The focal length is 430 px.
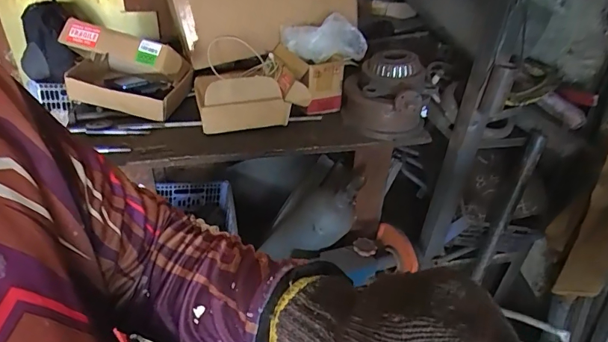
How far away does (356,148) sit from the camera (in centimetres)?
112.8

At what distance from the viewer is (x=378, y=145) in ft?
3.619

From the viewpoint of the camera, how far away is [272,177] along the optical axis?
5.884 ft

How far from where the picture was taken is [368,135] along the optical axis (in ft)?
3.669

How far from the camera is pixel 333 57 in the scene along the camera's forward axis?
1.128 m

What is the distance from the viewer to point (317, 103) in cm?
117.3

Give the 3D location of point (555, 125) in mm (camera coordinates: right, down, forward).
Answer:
(636, -116, 1109)

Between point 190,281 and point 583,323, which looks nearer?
point 190,281

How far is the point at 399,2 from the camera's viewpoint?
1.677m

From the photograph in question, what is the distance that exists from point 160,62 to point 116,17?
90.3 centimetres

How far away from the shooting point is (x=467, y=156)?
1136 mm

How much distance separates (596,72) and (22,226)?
4.657 feet

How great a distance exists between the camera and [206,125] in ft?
3.491

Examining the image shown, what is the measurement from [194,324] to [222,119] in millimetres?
792

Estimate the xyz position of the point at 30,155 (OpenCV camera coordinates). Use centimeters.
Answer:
(-13.8, -0.8, 21.4)

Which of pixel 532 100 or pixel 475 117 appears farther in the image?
pixel 532 100

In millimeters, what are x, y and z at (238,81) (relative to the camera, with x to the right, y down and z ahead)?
(-156, -212, 1024)

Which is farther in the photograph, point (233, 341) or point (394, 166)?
point (394, 166)

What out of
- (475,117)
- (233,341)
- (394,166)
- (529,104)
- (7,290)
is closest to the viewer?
(7,290)

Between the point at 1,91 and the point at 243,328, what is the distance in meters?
0.184

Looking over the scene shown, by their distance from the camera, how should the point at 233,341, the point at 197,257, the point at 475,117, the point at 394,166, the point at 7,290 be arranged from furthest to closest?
1. the point at 394,166
2. the point at 475,117
3. the point at 197,257
4. the point at 233,341
5. the point at 7,290

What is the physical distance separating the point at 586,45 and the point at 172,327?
1338 mm

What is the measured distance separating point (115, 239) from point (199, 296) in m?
0.068
